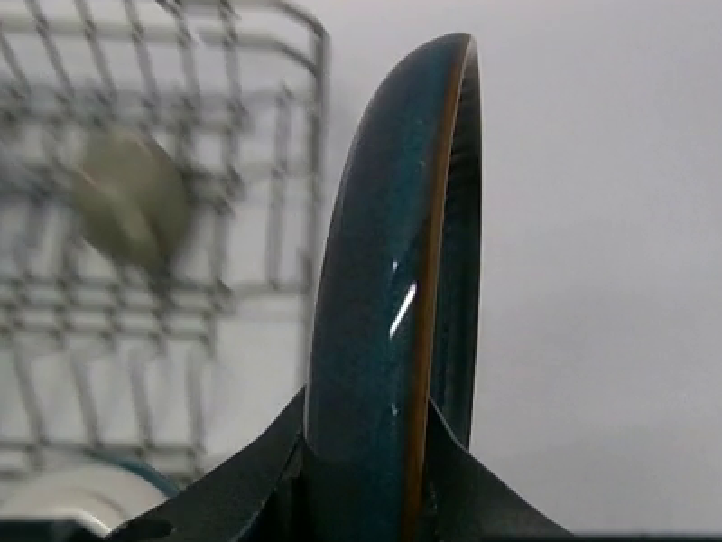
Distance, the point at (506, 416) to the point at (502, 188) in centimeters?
16.9 centimetres or so.
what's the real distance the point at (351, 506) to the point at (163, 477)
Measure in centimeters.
I get 29.4 centimetres.
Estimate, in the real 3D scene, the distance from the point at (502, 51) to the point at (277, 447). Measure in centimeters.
Roughly 52.0 centimetres.
